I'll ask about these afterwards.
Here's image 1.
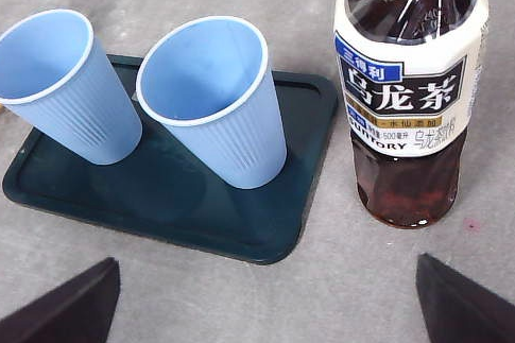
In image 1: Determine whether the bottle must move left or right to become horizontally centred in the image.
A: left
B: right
A: left
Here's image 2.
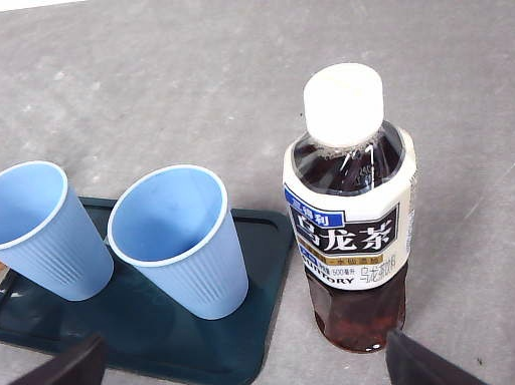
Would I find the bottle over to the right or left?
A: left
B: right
B: right
